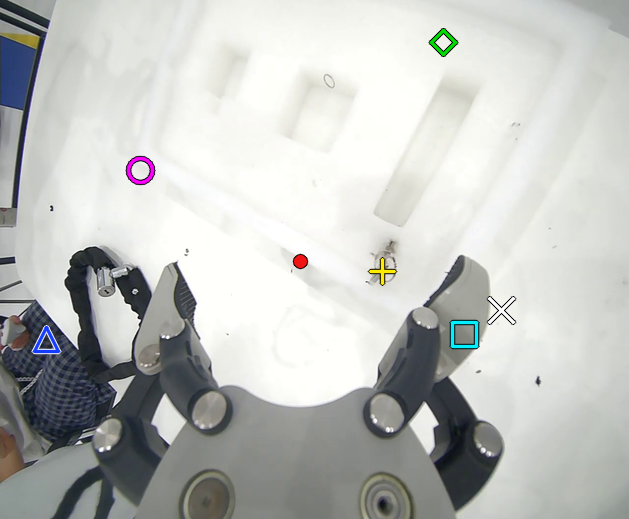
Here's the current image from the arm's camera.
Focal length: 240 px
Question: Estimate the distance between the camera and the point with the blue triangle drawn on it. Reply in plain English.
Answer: Depth: 573mm.

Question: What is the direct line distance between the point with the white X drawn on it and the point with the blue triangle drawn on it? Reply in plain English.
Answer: Roughly 937mm.

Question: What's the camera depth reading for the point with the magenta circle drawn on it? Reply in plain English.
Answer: It's about 286mm away.

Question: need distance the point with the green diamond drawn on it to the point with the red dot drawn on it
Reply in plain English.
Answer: They're about 191mm apart.

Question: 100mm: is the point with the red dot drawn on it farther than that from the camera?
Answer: Yep

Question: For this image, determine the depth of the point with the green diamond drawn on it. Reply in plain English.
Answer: Estimated at 135mm.

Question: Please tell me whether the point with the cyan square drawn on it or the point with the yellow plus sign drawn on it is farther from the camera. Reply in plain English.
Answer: My answer is the point with the yellow plus sign drawn on it.

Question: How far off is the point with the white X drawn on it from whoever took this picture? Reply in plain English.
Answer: About 168mm from the camera.

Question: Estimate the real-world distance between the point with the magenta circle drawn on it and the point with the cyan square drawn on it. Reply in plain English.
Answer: Close to 358mm.

